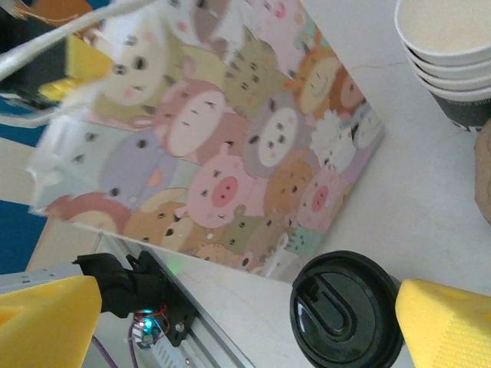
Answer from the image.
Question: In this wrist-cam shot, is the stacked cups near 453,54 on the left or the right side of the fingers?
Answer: right

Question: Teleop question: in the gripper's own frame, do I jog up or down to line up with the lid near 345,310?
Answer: down

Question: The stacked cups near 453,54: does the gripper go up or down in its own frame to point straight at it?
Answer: up

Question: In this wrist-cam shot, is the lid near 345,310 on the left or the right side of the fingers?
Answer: right

